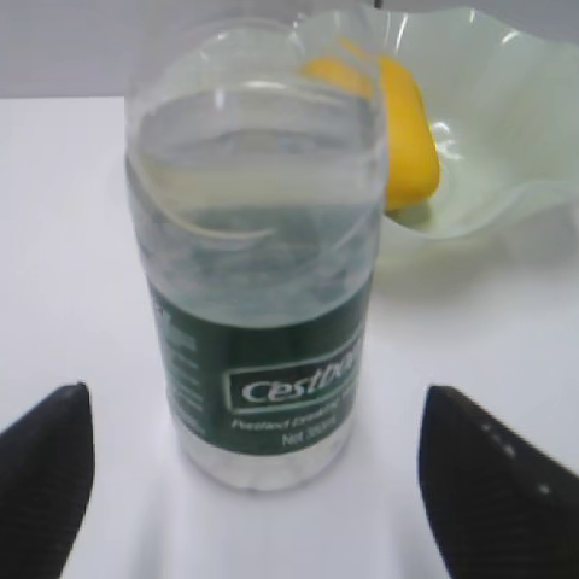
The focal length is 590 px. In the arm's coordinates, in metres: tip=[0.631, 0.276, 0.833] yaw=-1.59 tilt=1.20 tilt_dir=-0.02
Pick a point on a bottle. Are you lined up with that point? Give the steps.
Bottle: at (258, 278)
Spot straight below the gripper: (245, 565)
Gap right in the picture: about 0.001 m
Gap up in the picture: about 0.024 m
Picture right, in the arm's axes = (cos(yaw), sin(yaw)) = (cos(-1.59), sin(-1.59)) = (-0.019, -1.000)
Picture up, in the arm's axes = (-sin(yaw), cos(yaw)) = (1.000, -0.019)
Move = gap right * picture right + gap up * picture up = 0.001 * (-0.019, -1.000) + 0.024 * (1.000, -0.019) = (0.024, -0.001) m
Target = tip + move = (0.631, 0.276) + (0.024, -0.001) = (0.655, 0.275) m
Length of the move = sqrt(0.024^2 + (-0.001)^2) = 0.024 m
Lined up (within 0.02 m)? 0.024 >= 0.02, so no
